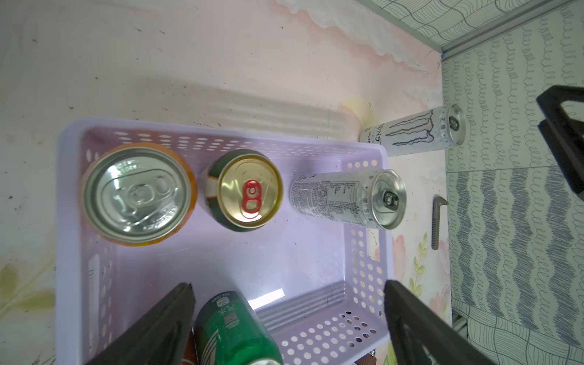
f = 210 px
[request] Give the true size of the slim can at x=359, y=198 along its longest axis. Use inches. Reply in plain English.
[reply] Around 5.8 inches long.
[request] I need the actual distance from the slim can at x=359, y=198 to the basket at x=305, y=255, not the on-screen one. Use inches. Reply in plain English.
[reply] I'd say 6.4 inches.
